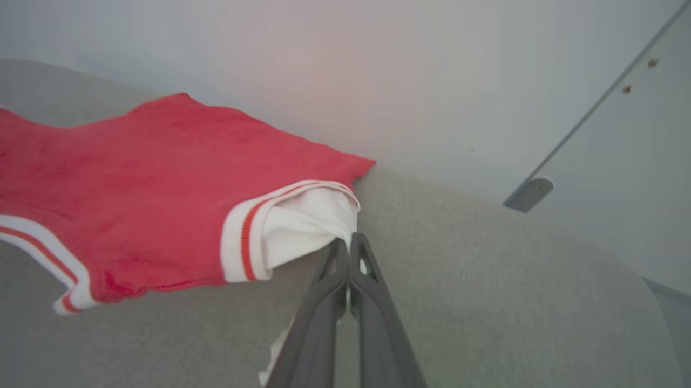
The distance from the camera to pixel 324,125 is 49.5 cm.
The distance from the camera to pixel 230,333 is 19.9 cm.
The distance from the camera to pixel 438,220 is 27.9 cm.
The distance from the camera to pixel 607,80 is 29.0 cm.
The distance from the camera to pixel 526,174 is 42.3 cm.
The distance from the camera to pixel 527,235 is 27.6 cm.
